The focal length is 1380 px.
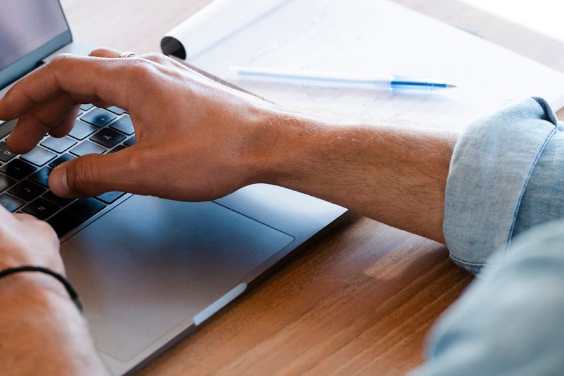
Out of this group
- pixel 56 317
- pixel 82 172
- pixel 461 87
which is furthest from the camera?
pixel 461 87

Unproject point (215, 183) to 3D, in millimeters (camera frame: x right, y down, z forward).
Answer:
(-53, -4, 1092)

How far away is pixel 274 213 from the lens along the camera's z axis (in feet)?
3.64

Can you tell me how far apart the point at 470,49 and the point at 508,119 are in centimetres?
22

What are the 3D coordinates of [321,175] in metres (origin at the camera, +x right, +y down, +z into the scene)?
(0.03, -0.01, 1.10)

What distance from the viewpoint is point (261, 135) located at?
111 cm

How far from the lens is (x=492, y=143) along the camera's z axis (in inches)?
43.0

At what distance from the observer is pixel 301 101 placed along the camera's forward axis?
49.1 inches

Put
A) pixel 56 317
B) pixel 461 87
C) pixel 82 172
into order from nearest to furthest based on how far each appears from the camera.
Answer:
pixel 56 317 < pixel 82 172 < pixel 461 87

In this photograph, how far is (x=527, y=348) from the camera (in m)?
0.63

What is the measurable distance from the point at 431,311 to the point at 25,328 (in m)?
0.31

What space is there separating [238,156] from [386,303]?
0.17 meters

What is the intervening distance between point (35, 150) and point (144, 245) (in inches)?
5.8

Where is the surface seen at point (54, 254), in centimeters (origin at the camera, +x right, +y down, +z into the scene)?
(-16, 5, 98)

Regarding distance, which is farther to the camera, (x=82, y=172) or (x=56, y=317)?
(x=82, y=172)

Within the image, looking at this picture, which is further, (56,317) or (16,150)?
(16,150)

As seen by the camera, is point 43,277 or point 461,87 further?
point 461,87

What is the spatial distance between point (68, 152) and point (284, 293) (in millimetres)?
232

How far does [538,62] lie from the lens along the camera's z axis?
1.32 metres

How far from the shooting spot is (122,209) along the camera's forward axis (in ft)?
3.61

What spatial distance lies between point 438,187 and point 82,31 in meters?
0.42

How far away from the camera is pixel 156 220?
3.58 ft

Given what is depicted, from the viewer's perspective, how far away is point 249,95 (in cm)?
118
